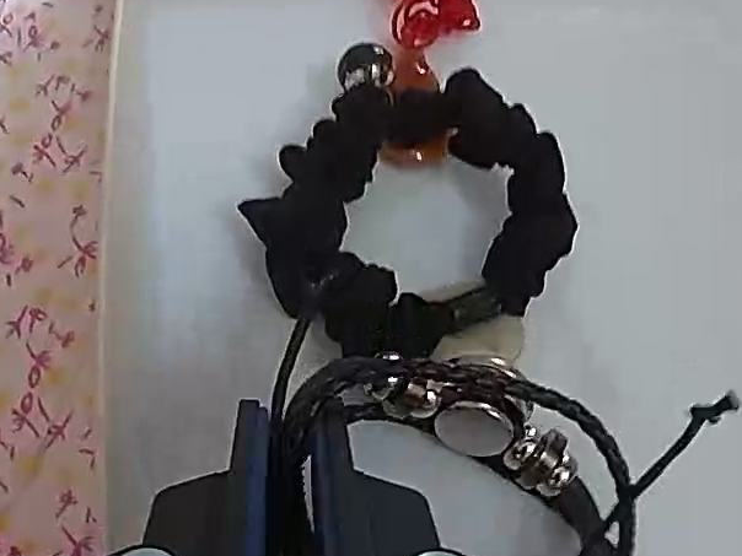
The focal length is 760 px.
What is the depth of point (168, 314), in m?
0.156
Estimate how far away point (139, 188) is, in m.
0.167
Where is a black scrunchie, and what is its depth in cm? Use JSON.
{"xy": [301, 227], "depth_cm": 14.8}
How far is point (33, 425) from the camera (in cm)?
14.6
